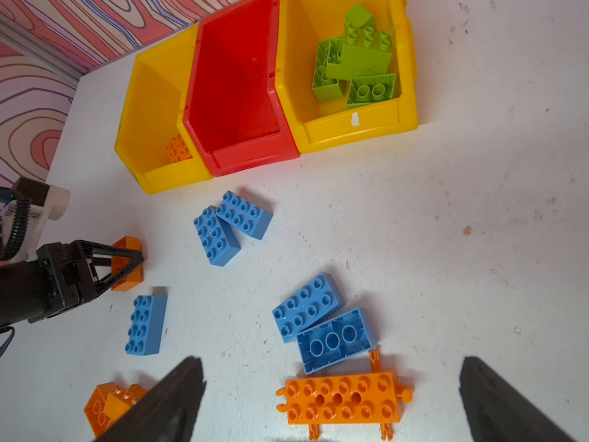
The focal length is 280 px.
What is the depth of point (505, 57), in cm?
27.1
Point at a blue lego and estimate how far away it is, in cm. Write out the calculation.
Position in the image: (317, 300)
Edges: (278, 327), (336, 285)
Size in the image = sqrt((336 - 278)**2 + (327 - 285)**2) = 72 px
Physical size ~ 6.7 cm
Depth = focal length * physical size / size in the image = 280 * 6.7 / 72 = 26.1 cm
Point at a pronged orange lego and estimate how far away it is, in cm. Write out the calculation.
Position in the image: (364, 398)
Edges: (299, 424), (405, 386)
Size in the image = sqrt((405 - 299)**2 + (424 - 386)**2) = 113 px
Physical size ~ 9.3 cm
Depth = focal length * physical size / size in the image = 280 * 9.3 / 113 = 23.0 cm
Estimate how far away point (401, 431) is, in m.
0.219
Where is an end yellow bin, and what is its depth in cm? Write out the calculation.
Position in the image: (152, 117)
Edges: (152, 48), (165, 190)
Size in the image = sqrt((165 - 152)**2 + (190 - 48)**2) = 143 px
Physical size ~ 18.6 cm
Depth = focal length * physical size / size in the image = 280 * 18.6 / 143 = 36.4 cm
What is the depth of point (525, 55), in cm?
26.4
